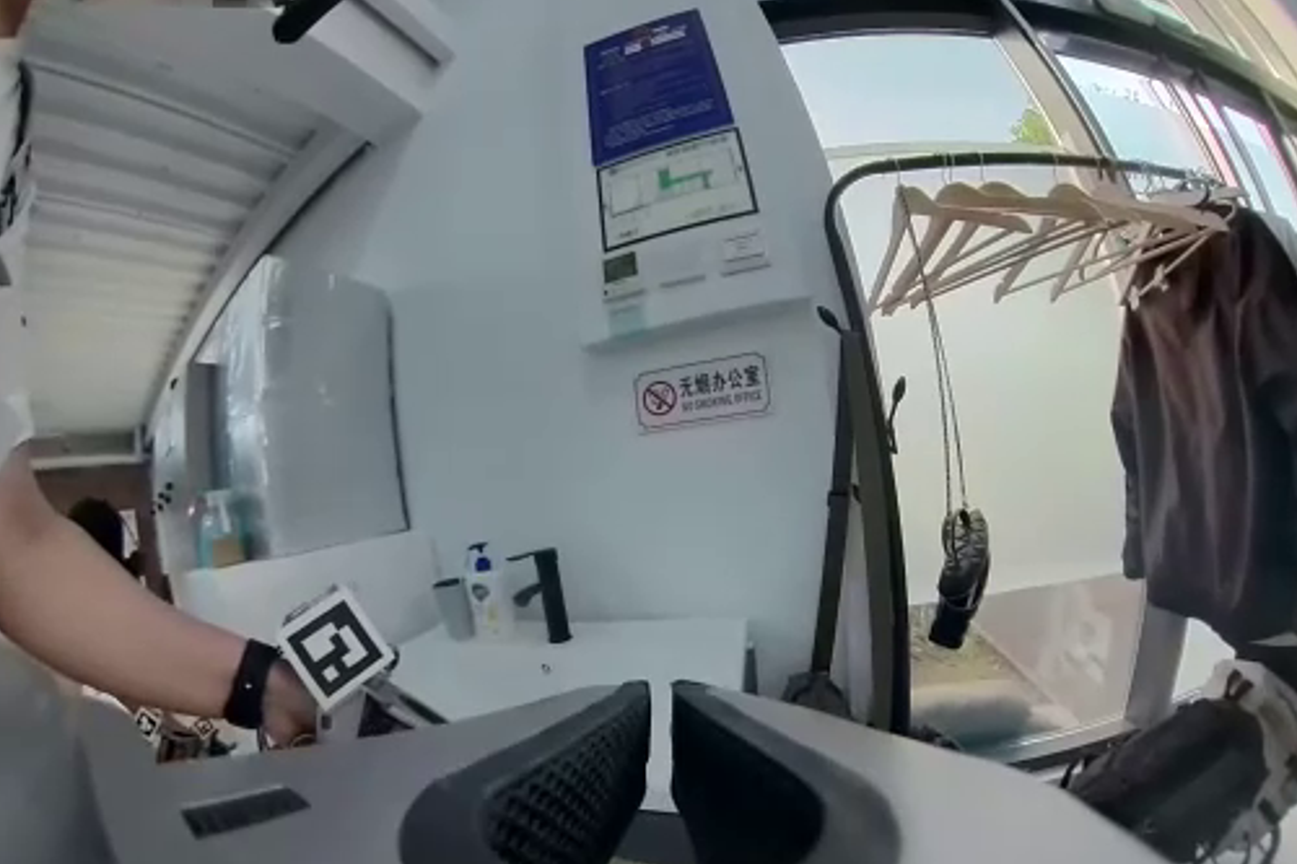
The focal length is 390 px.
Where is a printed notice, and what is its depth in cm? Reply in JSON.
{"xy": [730, 387], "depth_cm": 69.1}
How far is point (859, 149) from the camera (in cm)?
86.4
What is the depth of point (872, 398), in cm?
52.7
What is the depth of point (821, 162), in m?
0.57
